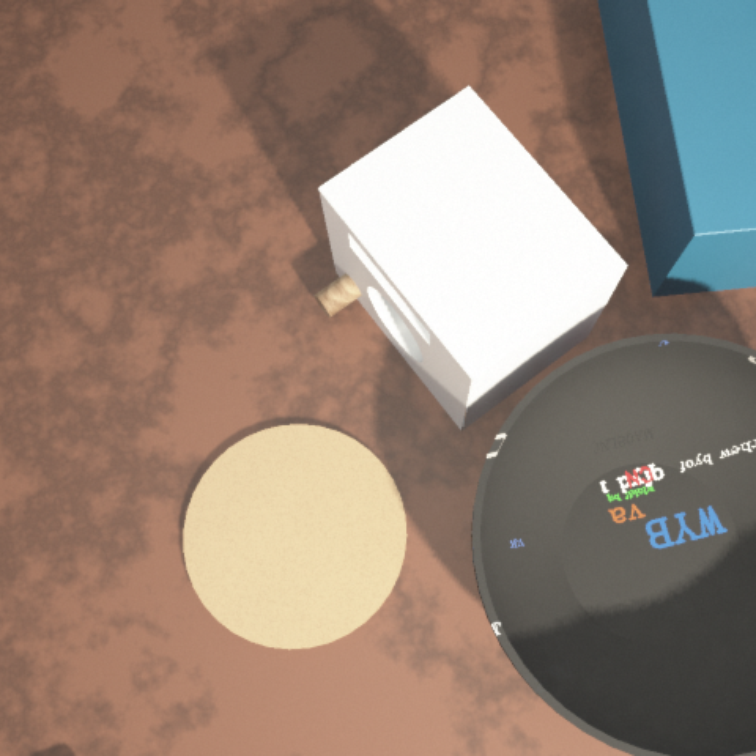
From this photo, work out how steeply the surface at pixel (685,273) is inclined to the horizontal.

90 deg.

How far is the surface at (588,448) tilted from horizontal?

33 deg.

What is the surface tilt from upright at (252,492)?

90 deg.

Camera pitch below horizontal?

74 deg.

